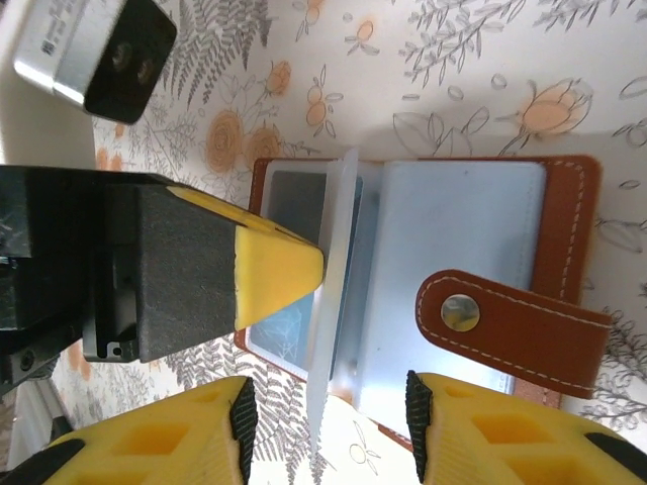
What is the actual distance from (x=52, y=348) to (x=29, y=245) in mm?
43

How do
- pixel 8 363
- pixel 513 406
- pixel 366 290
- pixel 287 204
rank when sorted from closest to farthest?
pixel 513 406, pixel 8 363, pixel 366 290, pixel 287 204

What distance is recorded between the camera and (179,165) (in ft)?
0.928

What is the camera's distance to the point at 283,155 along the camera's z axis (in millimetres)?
208

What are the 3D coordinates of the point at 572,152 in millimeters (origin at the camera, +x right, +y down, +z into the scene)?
(75, -28, 119)

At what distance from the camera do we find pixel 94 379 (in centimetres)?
38.0

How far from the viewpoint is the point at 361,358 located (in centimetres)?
15.2

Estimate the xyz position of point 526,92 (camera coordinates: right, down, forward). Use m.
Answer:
(0.066, -0.049, 0.129)

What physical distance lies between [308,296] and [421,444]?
0.297 ft

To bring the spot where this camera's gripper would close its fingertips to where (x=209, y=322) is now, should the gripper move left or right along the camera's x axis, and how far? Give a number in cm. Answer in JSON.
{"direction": "left", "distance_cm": 3.9}

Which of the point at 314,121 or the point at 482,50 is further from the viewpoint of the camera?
the point at 314,121

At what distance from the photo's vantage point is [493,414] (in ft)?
0.230

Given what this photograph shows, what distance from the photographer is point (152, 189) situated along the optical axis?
0.400ft

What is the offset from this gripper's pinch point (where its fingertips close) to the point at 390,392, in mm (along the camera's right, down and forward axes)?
(22, 19, 49)

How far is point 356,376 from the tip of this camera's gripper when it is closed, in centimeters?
6.5

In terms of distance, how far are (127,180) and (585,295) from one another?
160 mm

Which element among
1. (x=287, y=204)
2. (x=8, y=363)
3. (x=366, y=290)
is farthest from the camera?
(x=287, y=204)

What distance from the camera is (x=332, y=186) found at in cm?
16.3

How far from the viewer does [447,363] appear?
0.126m

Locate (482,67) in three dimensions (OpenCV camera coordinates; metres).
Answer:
(0.055, -0.062, 0.139)

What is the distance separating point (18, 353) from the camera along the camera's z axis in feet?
0.368

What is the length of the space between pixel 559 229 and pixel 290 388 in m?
0.143

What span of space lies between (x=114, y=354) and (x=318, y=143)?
124mm

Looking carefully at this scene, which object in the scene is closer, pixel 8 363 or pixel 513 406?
pixel 513 406

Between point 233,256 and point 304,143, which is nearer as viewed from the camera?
point 233,256

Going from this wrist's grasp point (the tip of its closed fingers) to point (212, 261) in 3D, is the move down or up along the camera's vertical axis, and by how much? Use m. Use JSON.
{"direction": "up", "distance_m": 0.030}

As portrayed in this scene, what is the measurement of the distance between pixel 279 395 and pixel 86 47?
0.169 metres
